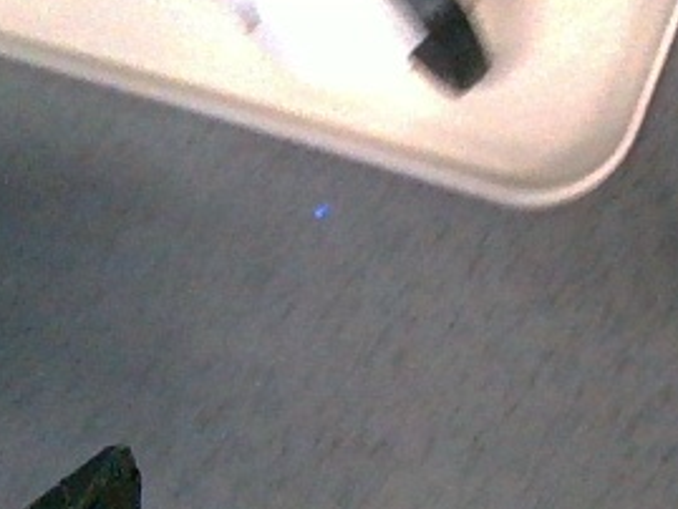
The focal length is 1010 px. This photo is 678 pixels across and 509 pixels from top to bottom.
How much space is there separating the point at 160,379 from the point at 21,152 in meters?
0.120

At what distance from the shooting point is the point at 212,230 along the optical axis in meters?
0.371

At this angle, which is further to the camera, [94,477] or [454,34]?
[454,34]

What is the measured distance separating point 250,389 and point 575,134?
5.49 inches

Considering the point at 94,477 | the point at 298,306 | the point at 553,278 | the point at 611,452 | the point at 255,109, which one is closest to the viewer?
the point at 94,477

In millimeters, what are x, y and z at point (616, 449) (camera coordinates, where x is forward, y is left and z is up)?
(294, -83, -59)

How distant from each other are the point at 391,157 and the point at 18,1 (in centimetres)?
19.5

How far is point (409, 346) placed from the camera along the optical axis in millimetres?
329

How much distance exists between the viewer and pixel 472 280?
1.081 ft

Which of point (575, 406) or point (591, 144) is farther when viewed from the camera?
point (591, 144)

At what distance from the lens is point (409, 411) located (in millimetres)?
321

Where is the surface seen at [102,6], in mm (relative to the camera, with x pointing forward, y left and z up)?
(430, 96, 102)

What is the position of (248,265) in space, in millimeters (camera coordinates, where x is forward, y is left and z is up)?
(361, 31, -4)

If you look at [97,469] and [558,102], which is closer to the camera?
[97,469]

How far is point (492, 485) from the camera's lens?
30.4cm

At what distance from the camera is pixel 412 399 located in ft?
1.058

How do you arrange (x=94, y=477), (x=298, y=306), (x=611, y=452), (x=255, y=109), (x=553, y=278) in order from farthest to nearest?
1. (x=255, y=109)
2. (x=298, y=306)
3. (x=553, y=278)
4. (x=611, y=452)
5. (x=94, y=477)

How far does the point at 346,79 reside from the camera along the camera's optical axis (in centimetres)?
37.4

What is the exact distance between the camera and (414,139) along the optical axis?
0.356 meters

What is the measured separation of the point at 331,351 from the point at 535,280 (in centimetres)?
7.2

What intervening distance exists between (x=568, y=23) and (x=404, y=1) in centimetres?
7.9

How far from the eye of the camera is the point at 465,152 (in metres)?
0.347

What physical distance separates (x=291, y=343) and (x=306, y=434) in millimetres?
32
